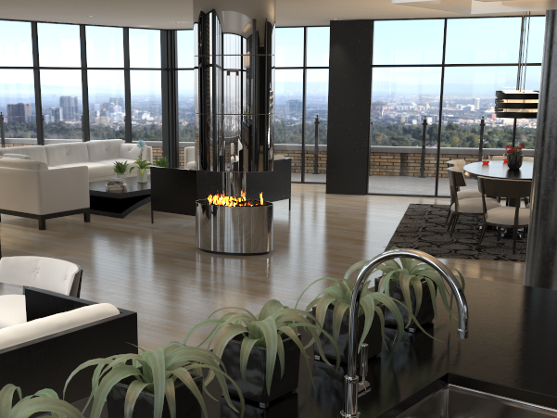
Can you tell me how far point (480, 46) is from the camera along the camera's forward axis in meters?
12.8

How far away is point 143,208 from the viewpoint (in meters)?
12.0

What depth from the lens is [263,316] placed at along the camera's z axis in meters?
2.04

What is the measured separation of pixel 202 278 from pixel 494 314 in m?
5.15

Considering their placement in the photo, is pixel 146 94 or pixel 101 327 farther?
pixel 146 94

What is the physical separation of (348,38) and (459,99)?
1953 mm

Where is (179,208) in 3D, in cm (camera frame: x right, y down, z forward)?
(-126, -1, 1034)

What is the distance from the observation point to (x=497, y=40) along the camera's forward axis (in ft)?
41.8

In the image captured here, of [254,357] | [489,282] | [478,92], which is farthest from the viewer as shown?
[478,92]

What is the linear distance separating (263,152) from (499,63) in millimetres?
5610

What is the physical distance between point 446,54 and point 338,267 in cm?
588

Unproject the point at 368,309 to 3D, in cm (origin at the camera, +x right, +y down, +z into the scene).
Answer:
(24, 27, 219)

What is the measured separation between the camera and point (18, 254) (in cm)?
868

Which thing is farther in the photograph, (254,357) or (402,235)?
(402,235)

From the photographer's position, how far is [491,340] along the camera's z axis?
2.48m

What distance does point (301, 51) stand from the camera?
14.7 m

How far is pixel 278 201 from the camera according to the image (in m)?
12.7

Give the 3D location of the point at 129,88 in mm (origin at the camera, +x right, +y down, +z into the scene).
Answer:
(-2628, -2112, 14423)

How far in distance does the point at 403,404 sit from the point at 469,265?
6.58 metres

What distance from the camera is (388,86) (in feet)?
43.4

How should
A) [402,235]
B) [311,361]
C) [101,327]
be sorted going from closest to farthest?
[311,361] → [101,327] → [402,235]

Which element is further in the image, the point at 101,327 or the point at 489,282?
the point at 101,327

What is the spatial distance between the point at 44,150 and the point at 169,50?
3568mm
